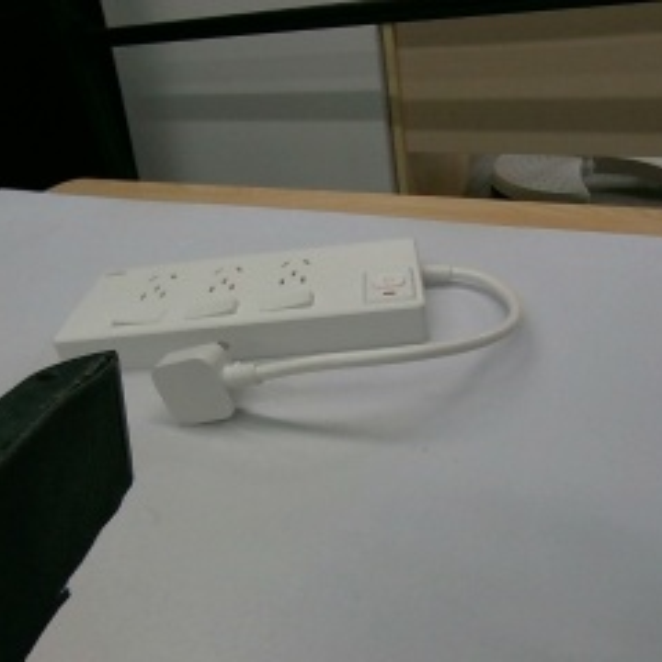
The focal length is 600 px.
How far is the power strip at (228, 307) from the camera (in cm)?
35.3
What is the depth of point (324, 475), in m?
0.26
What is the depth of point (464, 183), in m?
2.12
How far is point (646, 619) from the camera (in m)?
0.19
